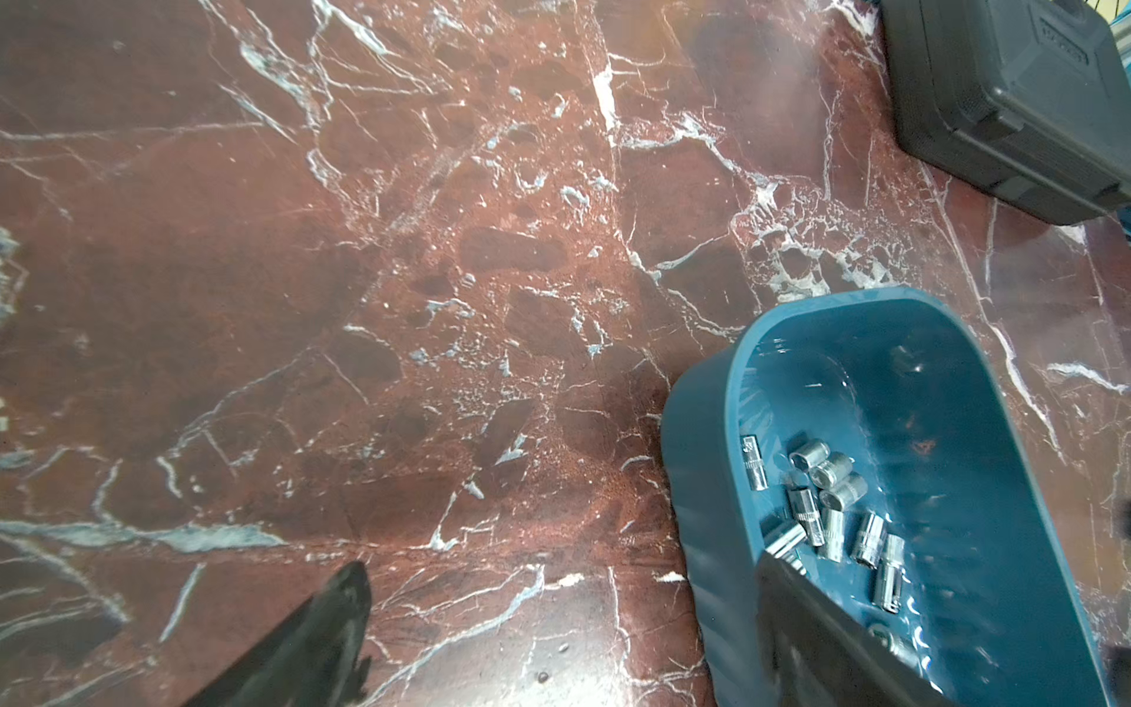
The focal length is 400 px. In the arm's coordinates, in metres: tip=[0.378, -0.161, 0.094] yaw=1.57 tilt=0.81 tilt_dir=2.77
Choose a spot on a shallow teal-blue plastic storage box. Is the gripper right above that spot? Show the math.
Shallow teal-blue plastic storage box: pixel (857, 369)
Spot straight below the gripper: (499, 533)
Error right in the image ≈ 0.209 m
Error up in the image ≈ 0.078 m
Image right, in the arm's axes = (cos(yaw), sin(yaw)) = (cos(1.57), sin(1.57)) = (0.001, 1.000)
Image up, in the arm's axes = (-sin(yaw), cos(yaw)) = (-1.000, 0.001)
Move = error right × image right + error up × image up = 0.209 × (0.001, 1.000) + 0.078 × (-1.000, 0.001) = (-0.078, 0.209) m
Goal = tip + move = (0.378, -0.161) + (-0.078, 0.209) = (0.300, 0.048) m
Length of the move = √((-0.078)² + 0.209²) = 0.223 m
Lined up (within 0.02 m)? 0.223 ≥ 0.02, so no
